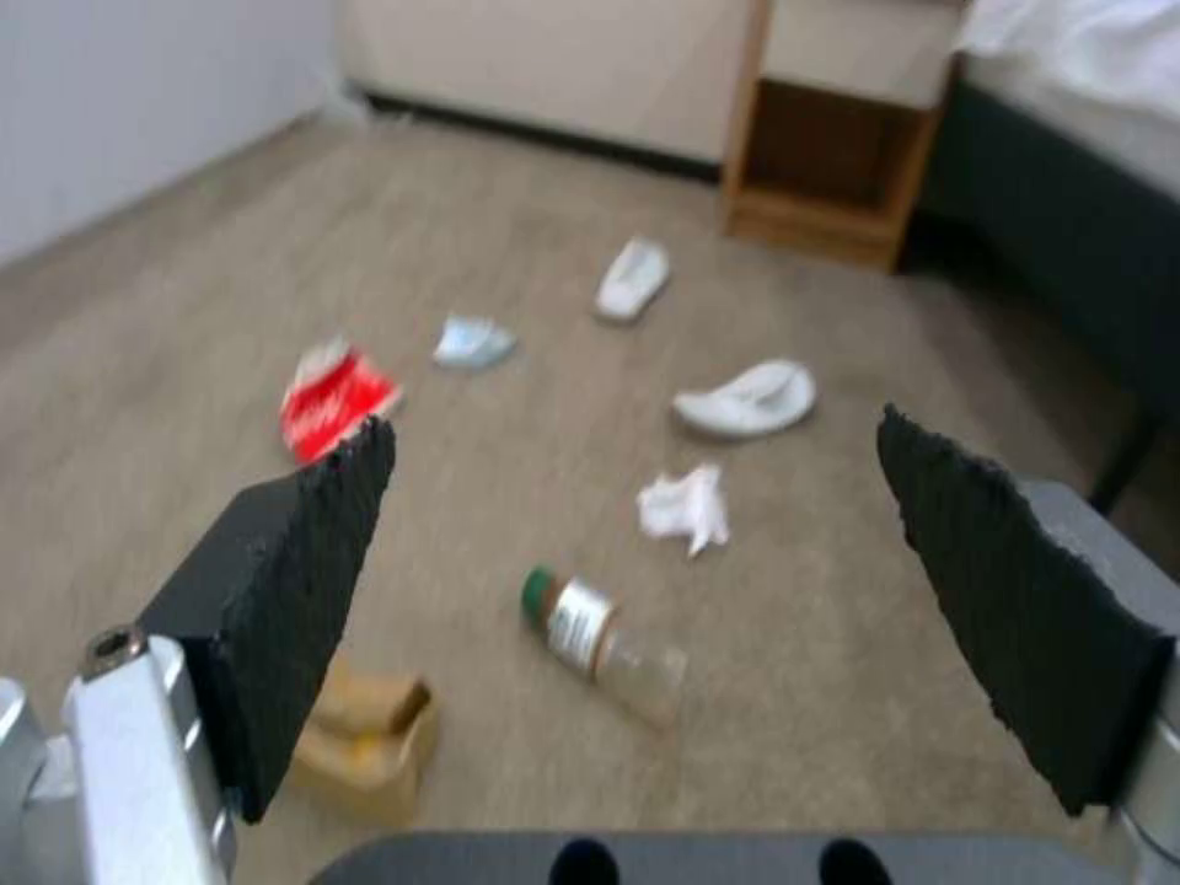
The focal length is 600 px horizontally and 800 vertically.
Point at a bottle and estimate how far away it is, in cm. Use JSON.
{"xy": [602, 638], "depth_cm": 54.7}
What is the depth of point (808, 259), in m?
1.359
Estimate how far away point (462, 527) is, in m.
0.679
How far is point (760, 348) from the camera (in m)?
1.057
